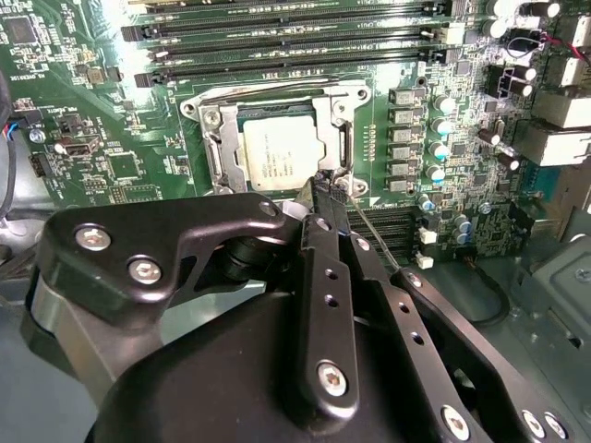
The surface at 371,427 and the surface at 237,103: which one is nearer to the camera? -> the surface at 371,427
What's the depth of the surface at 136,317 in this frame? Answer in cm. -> 7.0 cm
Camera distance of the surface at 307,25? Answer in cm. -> 17.8 cm
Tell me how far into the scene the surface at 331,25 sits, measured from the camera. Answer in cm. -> 17.8 cm
